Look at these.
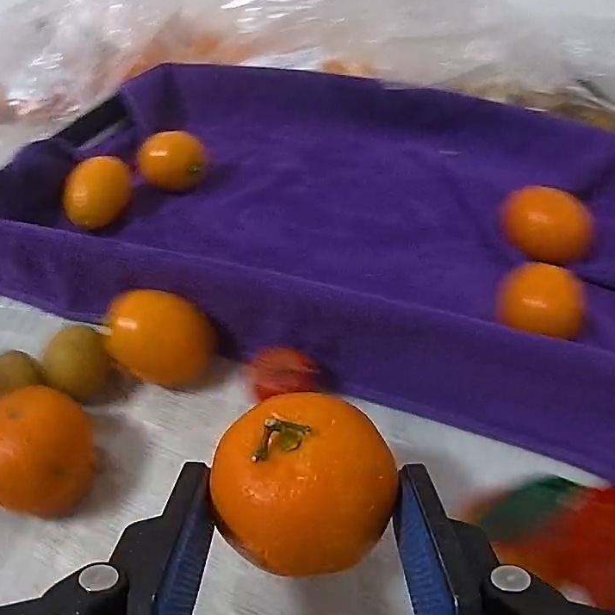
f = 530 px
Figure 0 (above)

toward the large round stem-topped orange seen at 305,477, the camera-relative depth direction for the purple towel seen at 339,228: closer
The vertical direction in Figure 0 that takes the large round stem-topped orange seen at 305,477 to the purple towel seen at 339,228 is up.
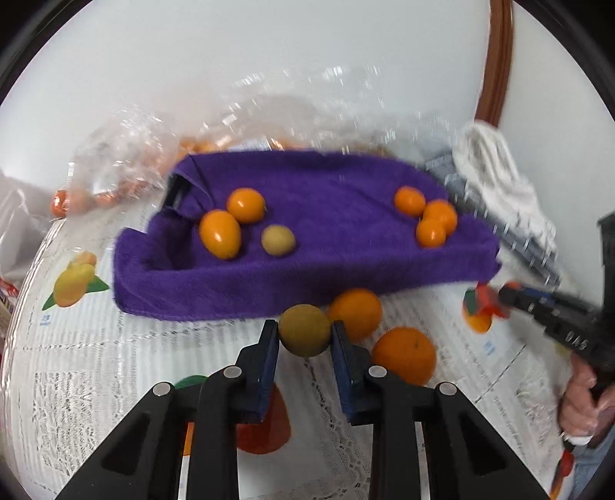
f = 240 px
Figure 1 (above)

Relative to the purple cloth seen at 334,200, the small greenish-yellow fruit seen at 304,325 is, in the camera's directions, 3.4 centimetres left, 10.3 centimetres down and 15.5 centimetres back.
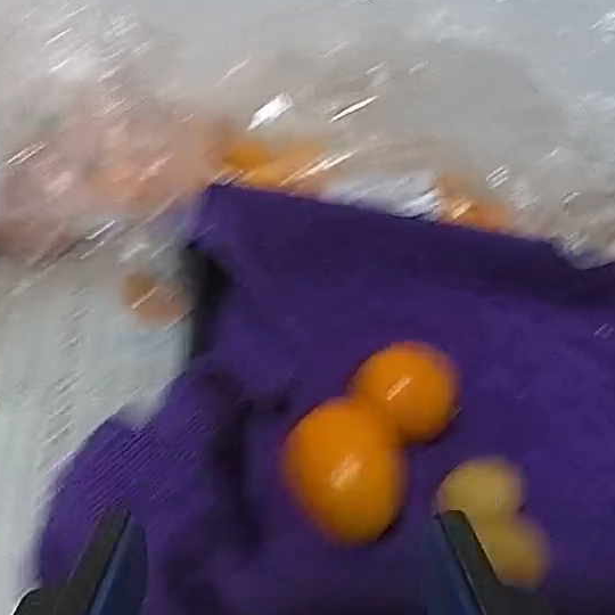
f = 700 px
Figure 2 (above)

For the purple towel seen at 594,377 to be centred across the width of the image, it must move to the left.
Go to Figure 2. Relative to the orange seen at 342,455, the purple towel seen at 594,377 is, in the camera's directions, 12.7 centimetres right, 1.6 centimetres up and 10.7 centimetres forward.
